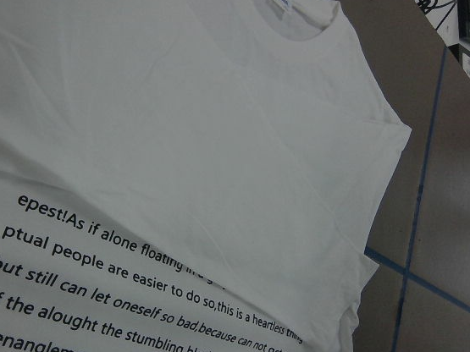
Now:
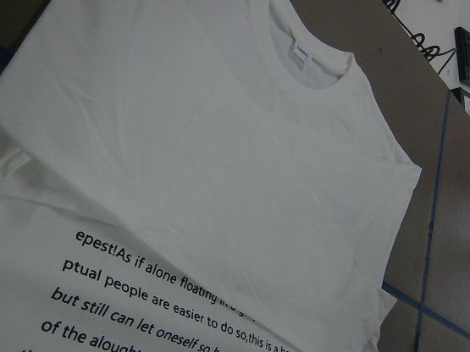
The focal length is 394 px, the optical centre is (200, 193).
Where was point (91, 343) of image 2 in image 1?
[40, 314]
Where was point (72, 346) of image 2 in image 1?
[18, 318]
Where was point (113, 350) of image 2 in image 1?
[66, 321]
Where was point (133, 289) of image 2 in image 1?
[86, 257]
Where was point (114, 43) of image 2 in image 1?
out of view
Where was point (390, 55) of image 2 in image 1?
[382, 5]
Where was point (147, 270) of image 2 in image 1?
[103, 237]
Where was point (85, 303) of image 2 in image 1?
[30, 272]
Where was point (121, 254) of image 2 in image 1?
[72, 220]
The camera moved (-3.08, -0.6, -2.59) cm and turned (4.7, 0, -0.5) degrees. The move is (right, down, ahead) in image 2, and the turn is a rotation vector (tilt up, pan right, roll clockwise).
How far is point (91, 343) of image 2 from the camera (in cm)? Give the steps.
Match in image 1: (40, 314)
Lens distortion: small
Without the rotation = (40, 314) rotated by (-4.7, 0, 0.5) degrees = (34, 349)
Shift in x = 34 - 91 = -57 px
Pixels from centre = 34 - 200 = -166 px
Depth = (focal length · move right - pixels from centre · move ahead) / shift = (394 · (-3.08) - (-166) · (-2.59)) / (-57) = (-1213.52 - 429.94) / (-57) = -1643.46 / (-57) = 28.8 cm
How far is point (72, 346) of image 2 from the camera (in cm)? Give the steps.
Match in image 1: (18, 318)
Lens distortion: small
Without the rotation = (18, 318) rotated by (-4.7, 0, 0.5) degrees = (11, 353)
Shift in x = 11 - 72 = -61 px
Pixels from centre = 11 - 200 = -189 px
Depth = (focal length · move right - pixels from centre · move ahead) / shift = (394 · (-3.08) - (-189) · (-2.59)) / (-61) = (-1213.52 - 489.51) / (-61) = -1703.03 / (-61) = 27.9 cm
